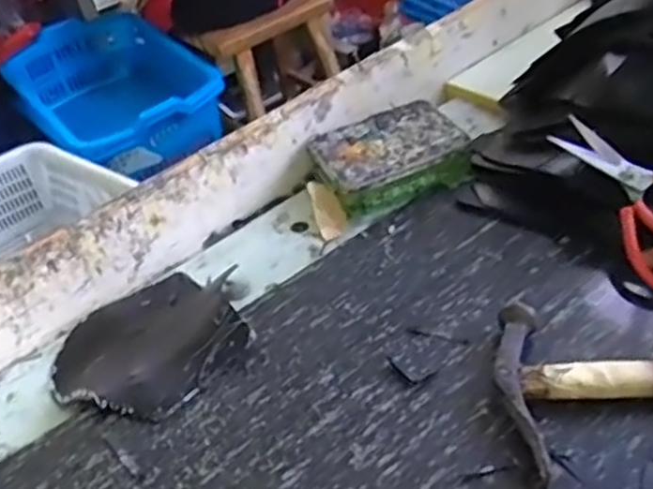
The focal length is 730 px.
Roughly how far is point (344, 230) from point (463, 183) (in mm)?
150

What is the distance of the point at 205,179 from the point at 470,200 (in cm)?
27.3

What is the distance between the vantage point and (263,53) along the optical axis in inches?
100.54

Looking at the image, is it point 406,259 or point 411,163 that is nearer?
point 406,259

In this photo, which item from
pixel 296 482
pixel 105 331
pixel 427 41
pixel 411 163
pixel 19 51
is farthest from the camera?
pixel 19 51

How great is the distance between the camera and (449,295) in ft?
2.089

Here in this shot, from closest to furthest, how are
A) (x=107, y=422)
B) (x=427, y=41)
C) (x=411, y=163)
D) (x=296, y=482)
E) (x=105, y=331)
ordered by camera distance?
(x=296, y=482) < (x=107, y=422) < (x=105, y=331) < (x=411, y=163) < (x=427, y=41)

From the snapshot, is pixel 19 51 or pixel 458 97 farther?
pixel 19 51

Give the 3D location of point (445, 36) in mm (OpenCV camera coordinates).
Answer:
(154, -271, 943)

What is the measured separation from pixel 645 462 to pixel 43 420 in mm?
467

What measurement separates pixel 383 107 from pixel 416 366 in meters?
0.423

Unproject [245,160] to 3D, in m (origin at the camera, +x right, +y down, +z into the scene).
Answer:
(-0.086, -0.089, 0.775)

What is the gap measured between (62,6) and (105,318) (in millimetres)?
2274

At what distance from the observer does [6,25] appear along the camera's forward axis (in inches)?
81.01

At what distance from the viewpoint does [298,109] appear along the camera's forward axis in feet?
2.628

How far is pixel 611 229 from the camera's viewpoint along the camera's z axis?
65.0 cm

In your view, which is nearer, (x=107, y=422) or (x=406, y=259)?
(x=107, y=422)

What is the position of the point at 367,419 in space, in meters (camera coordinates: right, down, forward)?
(0.031, 0.131, 0.545)

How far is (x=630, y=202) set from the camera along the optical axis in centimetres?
64.8

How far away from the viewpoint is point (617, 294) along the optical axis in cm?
62.3

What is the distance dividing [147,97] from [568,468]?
80.39 inches

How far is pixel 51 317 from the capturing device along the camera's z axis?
0.687 m

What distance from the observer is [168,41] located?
86.07 inches
